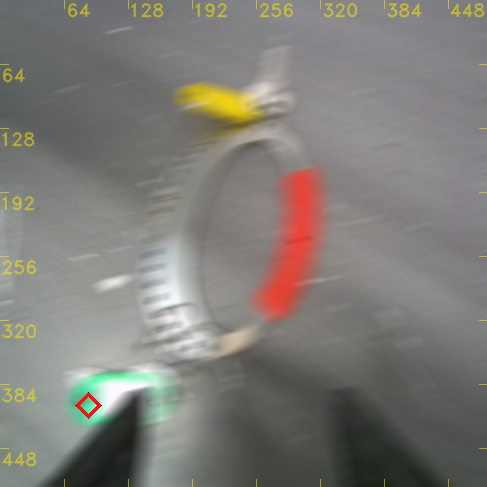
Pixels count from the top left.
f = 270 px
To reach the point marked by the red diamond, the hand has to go left.
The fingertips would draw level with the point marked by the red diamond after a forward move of 3.0cm.
